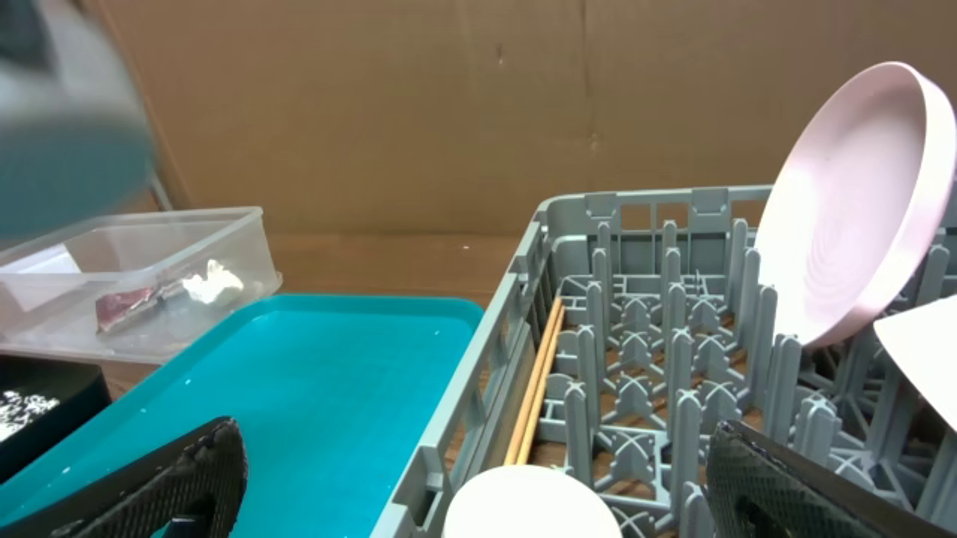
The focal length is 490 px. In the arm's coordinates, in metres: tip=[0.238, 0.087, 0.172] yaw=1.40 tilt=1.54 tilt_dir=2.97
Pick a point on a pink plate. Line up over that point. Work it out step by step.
Pink plate: at (859, 199)
Going straight down, the gripper lands: below the picture
Error right in the picture ≈ 0.238 m
Error up in the picture ≈ 0.226 m
Picture right, in the arm's axes = (cos(yaw), sin(yaw)) = (cos(1.40), sin(1.40)) = (0.170, 0.985)
Picture up, in the arm's axes = (-sin(yaw), cos(yaw)) = (-0.985, 0.170)
Move = error right × picture right + error up × picture up = 0.238 × (0.170, 0.985) + 0.226 × (-0.985, 0.170) = (-0.182, 0.273) m
Target = tip + move = (0.238, 0.087) + (-0.182, 0.273) = (0.056, 0.360) m
Distance to move = √((-0.182)² + 0.273²) = 0.328 m
Lined up before moving (within 0.02 m)? 0.328 ≥ 0.02, so no
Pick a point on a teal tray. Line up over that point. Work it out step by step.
Teal tray: at (326, 366)
Going straight down, the gripper lands: below the picture
Error right in the picture ≈ -0.168 m
Error up in the picture ≈ 0.294 m
Picture right, in the arm's axes = (cos(yaw), sin(yaw)) = (cos(1.40), sin(1.40)) = (0.170, 0.985)
Picture up, in the arm's axes = (-sin(yaw), cos(yaw)) = (-0.985, 0.170)
Move = error right × picture right + error up × picture up = -0.168 × (0.170, 0.985) + 0.294 × (-0.985, 0.170) = (-0.318, -0.116) m
Target = tip + move = (0.238, 0.087) + (-0.318, -0.116) = (-0.080, -0.029) m
Distance to move = √((-0.318)² + (-0.116)²) = 0.338 m
Lined up before moving (within 0.02 m)? 0.338 ≥ 0.02, so no
